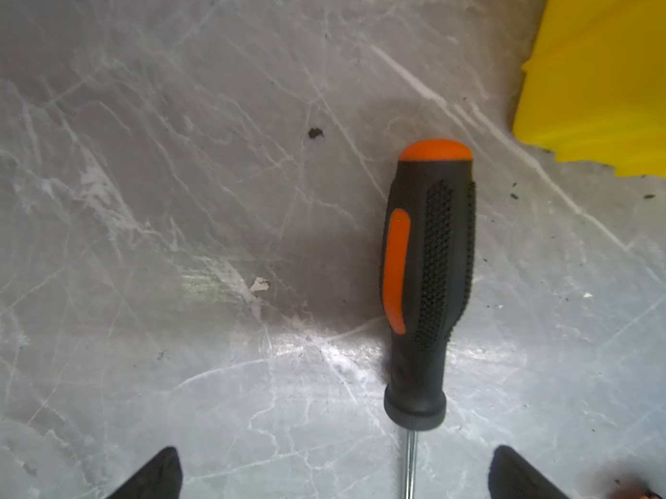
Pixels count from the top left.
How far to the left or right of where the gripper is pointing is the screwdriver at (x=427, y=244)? I'd say 2.6 centimeters to the right.
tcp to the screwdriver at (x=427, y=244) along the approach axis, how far Still 3.2 centimeters.
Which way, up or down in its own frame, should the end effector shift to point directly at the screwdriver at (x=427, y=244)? The gripper should go up.
